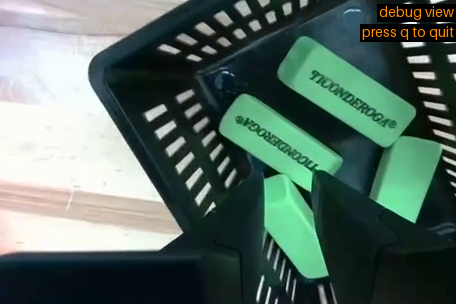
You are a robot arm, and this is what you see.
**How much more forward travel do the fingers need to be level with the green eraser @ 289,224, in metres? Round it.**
0.02 m

